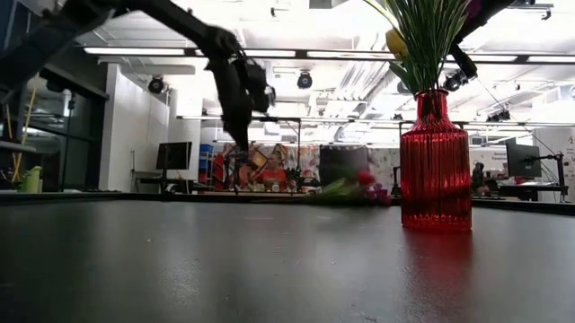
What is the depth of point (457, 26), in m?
0.502
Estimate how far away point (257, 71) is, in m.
0.718
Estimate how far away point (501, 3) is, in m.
0.472
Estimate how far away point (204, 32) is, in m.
0.628
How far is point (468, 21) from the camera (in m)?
0.494
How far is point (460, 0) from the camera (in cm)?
50.1
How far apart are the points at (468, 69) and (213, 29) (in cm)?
51.5
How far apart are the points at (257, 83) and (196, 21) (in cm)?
18.8
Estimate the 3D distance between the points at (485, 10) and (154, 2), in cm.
58.5
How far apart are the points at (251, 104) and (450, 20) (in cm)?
38.5
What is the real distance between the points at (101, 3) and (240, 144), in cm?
34.5
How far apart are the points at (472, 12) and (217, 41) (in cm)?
48.1
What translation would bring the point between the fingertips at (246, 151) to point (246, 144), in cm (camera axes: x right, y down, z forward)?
0.1, -1.4, -0.5
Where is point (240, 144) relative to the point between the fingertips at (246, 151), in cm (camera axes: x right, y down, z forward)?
-1.3, -1.4, -0.9
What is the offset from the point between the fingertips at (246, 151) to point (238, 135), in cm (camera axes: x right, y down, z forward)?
-1.6, -3.5, -1.2
